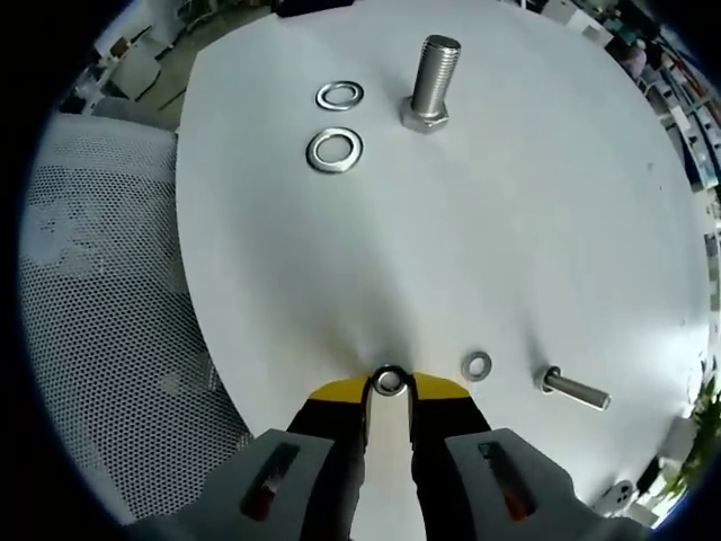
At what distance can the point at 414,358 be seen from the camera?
0.122 meters

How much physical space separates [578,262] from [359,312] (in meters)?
0.161

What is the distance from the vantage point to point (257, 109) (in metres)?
0.139

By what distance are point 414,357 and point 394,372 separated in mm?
13

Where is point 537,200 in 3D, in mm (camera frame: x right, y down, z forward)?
(111, -49, 134)

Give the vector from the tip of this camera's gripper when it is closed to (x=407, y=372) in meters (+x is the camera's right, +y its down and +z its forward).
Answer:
(0.004, 0.000, -0.006)

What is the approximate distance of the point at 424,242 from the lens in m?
0.129

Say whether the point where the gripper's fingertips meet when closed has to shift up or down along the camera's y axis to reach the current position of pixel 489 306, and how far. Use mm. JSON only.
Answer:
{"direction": "up", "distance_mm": 35}

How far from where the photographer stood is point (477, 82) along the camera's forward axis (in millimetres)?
145

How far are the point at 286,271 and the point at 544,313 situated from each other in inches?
6.37

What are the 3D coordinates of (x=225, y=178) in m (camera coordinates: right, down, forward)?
(-0.106, -0.064, 0.132)

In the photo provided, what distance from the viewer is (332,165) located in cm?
13.2

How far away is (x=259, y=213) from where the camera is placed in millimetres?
130

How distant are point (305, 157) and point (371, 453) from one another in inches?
7.48

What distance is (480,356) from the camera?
0.123 metres

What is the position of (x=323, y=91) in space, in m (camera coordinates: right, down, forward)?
(-0.041, -0.135, 0.139)

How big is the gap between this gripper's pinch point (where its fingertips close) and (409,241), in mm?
71

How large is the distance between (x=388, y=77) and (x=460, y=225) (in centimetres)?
13.4

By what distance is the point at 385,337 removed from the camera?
4.86 inches

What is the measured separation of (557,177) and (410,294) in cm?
15.0

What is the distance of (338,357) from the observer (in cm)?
12.2

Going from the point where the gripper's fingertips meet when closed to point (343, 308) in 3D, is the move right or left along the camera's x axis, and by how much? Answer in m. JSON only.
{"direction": "left", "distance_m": 0.030}
